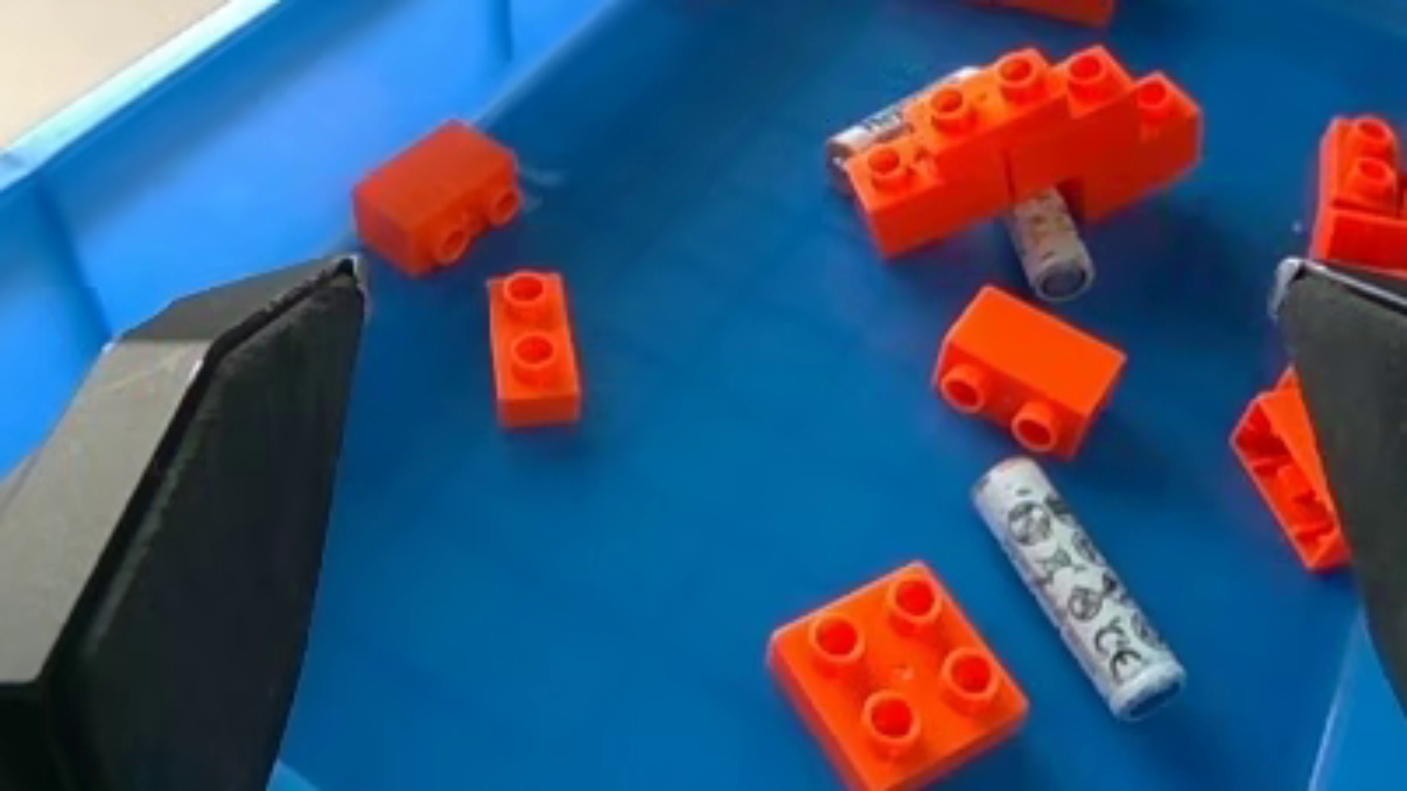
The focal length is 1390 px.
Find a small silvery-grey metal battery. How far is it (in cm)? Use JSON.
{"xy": [1076, 582], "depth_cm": 22.0}
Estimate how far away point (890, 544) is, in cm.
23.7
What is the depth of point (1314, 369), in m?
0.10
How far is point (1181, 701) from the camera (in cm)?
22.0
